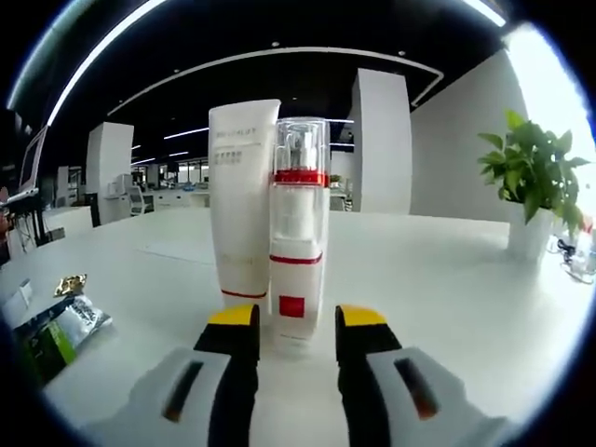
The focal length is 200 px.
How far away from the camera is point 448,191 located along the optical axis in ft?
6.73

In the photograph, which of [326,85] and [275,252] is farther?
[326,85]

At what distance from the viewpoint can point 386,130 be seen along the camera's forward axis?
2.23m

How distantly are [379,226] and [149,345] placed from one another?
1.975ft

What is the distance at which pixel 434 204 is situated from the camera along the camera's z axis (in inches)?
94.61

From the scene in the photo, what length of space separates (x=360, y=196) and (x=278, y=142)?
253.0cm

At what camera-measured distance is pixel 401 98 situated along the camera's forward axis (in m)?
2.08

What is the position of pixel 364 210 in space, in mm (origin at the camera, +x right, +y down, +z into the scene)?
(907, -155, 2512)

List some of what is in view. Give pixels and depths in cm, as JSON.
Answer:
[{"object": "table", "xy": [447, 279], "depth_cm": 21.8}, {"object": "pump bottle", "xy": [298, 233], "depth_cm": 10.5}, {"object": "tube", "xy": [240, 200], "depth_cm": 13.6}]

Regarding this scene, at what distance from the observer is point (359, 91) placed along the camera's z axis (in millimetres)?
2139

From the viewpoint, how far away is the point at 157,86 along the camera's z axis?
2100mm

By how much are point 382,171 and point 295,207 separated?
8.615 ft

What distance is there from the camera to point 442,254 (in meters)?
0.31

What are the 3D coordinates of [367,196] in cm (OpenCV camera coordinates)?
(93.4, -33.8, 246.4)

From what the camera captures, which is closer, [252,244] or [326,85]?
[252,244]

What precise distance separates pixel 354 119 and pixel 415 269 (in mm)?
2924

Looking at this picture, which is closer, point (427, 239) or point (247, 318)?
point (247, 318)

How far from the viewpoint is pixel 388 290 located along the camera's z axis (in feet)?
0.70
